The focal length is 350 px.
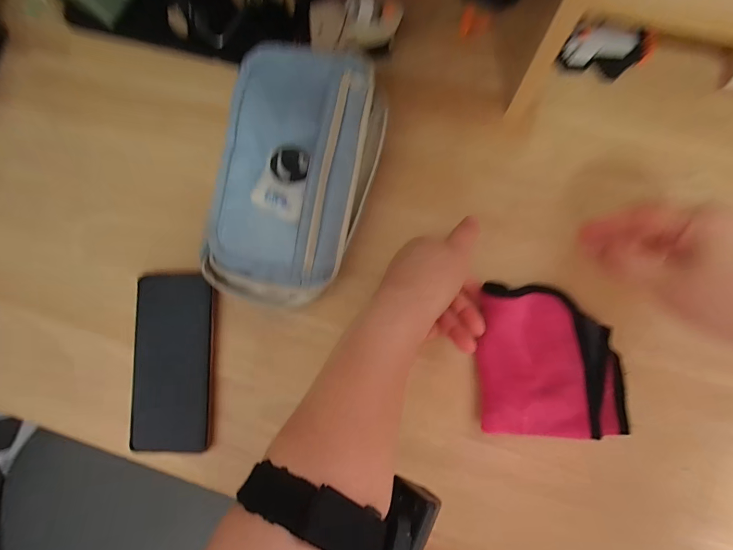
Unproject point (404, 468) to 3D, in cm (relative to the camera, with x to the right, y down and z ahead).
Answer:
(3.1, 15.7, 28.4)

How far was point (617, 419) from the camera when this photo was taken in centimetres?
28.1

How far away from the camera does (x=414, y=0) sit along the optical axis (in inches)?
13.57

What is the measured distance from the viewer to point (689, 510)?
0.914 feet

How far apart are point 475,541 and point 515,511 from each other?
42 millimetres

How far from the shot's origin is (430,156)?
0.324 meters

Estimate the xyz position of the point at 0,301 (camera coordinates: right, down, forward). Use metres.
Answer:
(-0.356, 0.026, 0.340)

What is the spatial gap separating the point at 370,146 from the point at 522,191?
0.146m

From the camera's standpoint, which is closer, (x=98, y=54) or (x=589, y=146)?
(x=589, y=146)

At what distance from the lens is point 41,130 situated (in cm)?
37.0

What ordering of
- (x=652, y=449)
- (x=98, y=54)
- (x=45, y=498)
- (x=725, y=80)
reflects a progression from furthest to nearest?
(x=45, y=498) > (x=98, y=54) > (x=725, y=80) > (x=652, y=449)

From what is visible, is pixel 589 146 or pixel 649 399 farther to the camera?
pixel 589 146

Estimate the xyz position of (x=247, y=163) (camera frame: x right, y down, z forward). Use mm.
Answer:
(-97, -91, 285)

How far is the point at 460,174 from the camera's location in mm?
325

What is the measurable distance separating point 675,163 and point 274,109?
0.356m

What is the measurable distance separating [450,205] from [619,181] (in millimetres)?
154

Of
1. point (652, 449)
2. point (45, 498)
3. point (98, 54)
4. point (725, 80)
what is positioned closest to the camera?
point (652, 449)

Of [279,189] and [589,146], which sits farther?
[589,146]

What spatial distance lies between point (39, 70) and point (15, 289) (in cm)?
23.4

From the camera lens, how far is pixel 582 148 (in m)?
0.325

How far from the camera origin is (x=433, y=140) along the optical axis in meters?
0.326

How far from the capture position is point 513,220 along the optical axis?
0.326 m

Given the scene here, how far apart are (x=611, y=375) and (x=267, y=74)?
37.5cm
